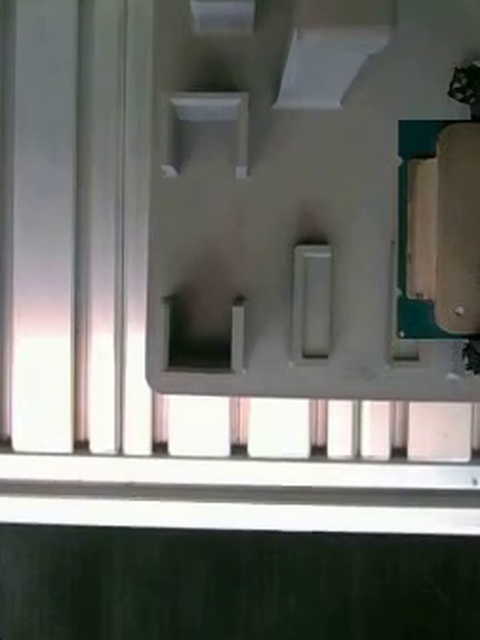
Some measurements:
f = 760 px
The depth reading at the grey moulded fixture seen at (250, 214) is 14.4 in.
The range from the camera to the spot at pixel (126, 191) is 14.7 in.
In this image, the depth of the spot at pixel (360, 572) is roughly 49.0 in.
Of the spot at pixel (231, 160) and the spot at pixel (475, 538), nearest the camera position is the spot at pixel (231, 160).
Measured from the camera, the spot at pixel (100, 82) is 14.5 in away.
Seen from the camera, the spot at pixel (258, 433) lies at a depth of 15.1 in.
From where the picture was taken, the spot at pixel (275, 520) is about 15.2 in away.
